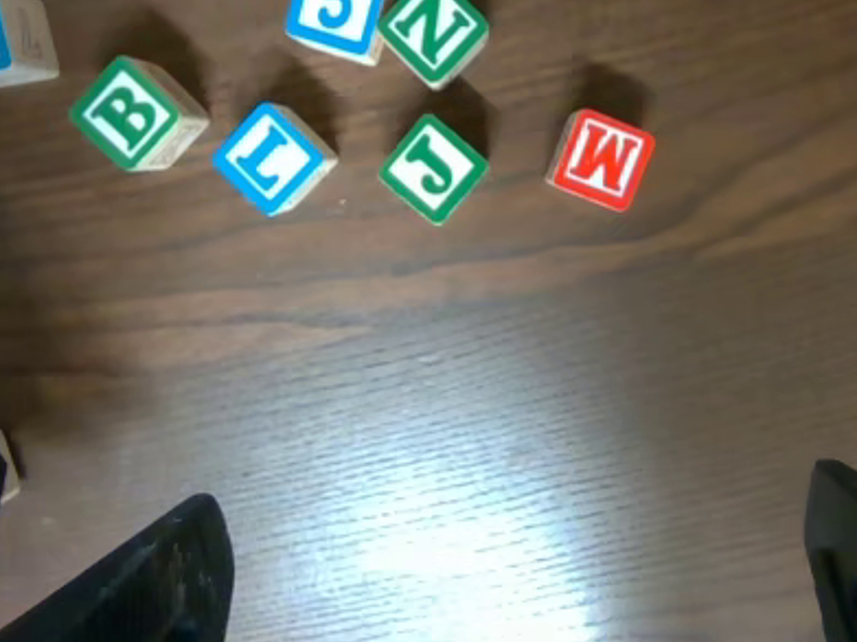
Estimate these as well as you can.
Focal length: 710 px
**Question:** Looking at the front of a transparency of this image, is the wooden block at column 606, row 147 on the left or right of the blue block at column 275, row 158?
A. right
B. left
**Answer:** A.

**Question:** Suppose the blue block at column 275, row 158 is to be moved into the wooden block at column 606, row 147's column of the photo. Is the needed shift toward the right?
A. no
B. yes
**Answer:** B.

